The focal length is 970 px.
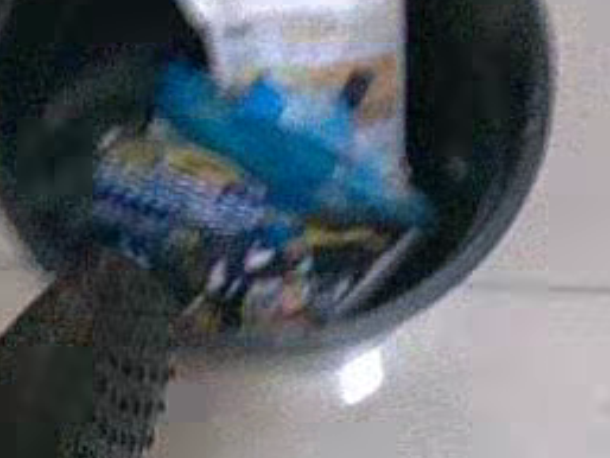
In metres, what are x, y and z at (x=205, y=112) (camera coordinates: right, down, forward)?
(-0.058, -0.067, 0.554)

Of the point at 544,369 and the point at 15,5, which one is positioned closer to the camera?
the point at 15,5

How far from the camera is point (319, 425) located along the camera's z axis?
652 millimetres

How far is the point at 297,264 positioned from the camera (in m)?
0.55

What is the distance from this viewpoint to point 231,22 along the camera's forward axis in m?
0.53

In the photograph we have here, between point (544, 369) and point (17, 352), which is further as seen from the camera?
point (544, 369)

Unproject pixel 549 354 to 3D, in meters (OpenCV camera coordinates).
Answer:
(0.168, 0.086, 0.653)

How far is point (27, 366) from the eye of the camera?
76 millimetres

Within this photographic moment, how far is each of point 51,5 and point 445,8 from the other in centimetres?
20.9

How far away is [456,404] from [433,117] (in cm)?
20.4

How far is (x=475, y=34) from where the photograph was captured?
1.673ft

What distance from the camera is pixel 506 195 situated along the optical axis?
17.45 inches

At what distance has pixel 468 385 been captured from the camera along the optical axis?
2.135ft

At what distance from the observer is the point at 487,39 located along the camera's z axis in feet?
1.65

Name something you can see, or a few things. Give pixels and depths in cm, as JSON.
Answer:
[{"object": "rubbish bin", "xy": [267, 91], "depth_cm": 53.6}]

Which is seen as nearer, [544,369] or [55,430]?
[55,430]

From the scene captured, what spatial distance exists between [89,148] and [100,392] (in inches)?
19.78

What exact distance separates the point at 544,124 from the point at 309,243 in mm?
161
